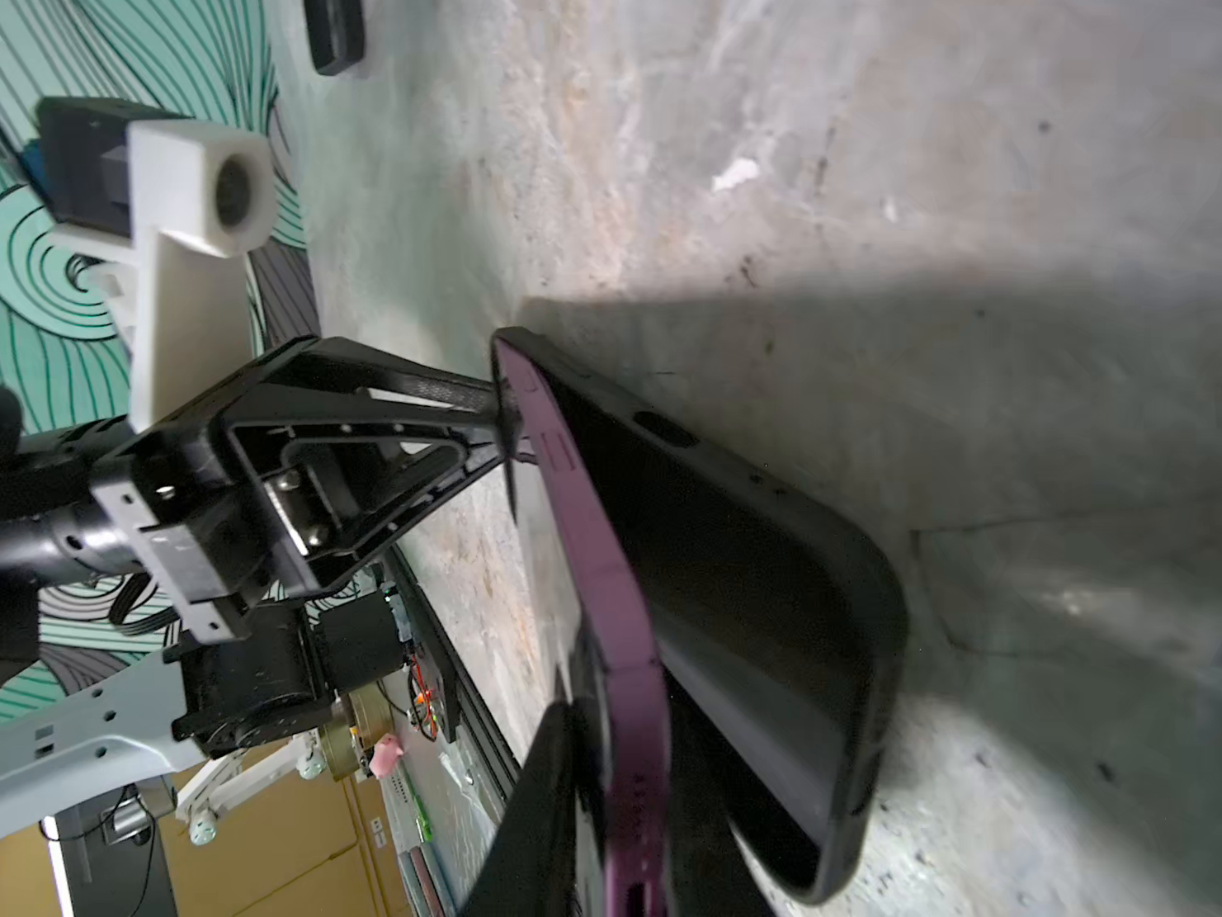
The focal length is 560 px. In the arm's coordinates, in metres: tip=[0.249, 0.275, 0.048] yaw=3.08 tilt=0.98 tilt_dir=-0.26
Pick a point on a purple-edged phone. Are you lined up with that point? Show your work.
Purple-edged phone: pixel (629, 825)
Spot straight below the gripper: (780, 628)
Error right in the picture ≈ 0.022 m (measured parallel to the ground, though from here the point appears left of the landing spot)
Error up in the picture ≈ 0.011 m (measured parallel to the ground, though from here the point appears below the landing spot)
Picture right, in the arm's axes = (cos(yaw), sin(yaw)) = (cos(3.08), sin(3.08)) = (-0.998, 0.062)
Picture up, in the arm's axes = (-sin(yaw), cos(yaw)) = (-0.062, -0.998)
Move = error right × picture right + error up × picture up = 0.022 × (-0.998, 0.062) + 0.011 × (-0.062, -0.998) = (-0.023, -0.010) m
Target = tip + move = (0.249, 0.275) + (-0.023, -0.010) = (0.226, 0.265) m
Length of the move = √((-0.023)² + (-0.010)²) = 0.025 m
Lined up (within 0.02 m)? 0.025 ≥ 0.02, so no
